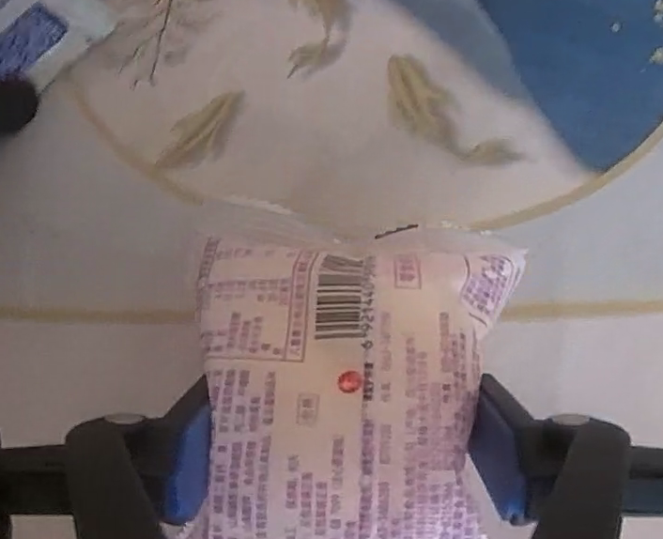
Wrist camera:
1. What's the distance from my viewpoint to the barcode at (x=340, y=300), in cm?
13.0 cm
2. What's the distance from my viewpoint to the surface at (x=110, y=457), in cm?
8.4 cm
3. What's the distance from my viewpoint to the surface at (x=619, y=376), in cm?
18.7 cm
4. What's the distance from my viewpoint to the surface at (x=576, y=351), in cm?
19.1 cm
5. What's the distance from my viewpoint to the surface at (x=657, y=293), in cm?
19.1 cm
